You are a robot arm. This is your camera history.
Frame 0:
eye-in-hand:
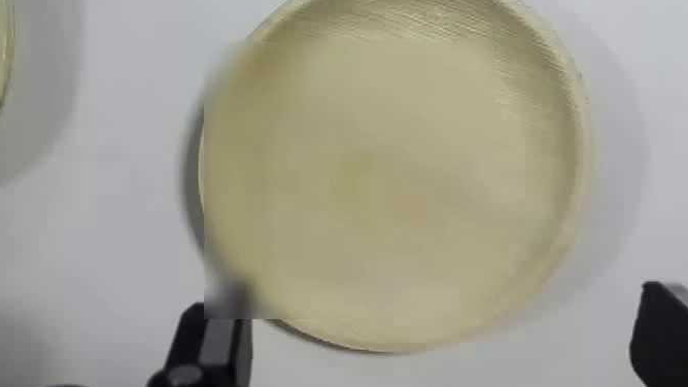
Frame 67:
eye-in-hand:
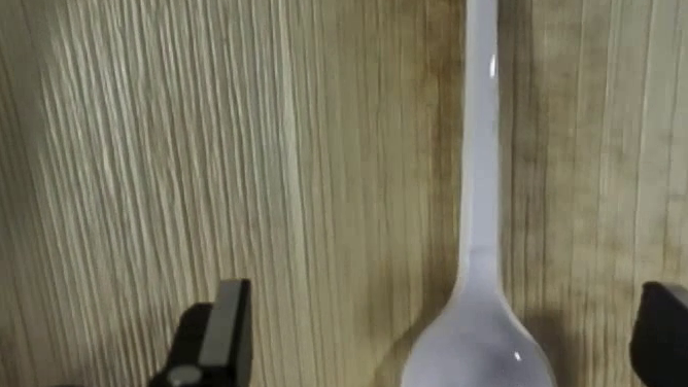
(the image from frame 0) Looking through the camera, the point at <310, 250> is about forty-eight centimetres away.
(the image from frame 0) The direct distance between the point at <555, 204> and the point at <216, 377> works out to thirty-eight centimetres.
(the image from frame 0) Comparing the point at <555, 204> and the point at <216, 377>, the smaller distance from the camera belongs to the point at <216, 377>.
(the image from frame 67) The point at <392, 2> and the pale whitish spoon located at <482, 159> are four centimetres apart.
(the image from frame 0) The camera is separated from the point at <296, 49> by forty-four centimetres.
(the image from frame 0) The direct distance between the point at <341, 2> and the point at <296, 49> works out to four centimetres.
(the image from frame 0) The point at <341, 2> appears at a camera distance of forty-three centimetres.
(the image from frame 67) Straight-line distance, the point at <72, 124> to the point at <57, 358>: six centimetres.
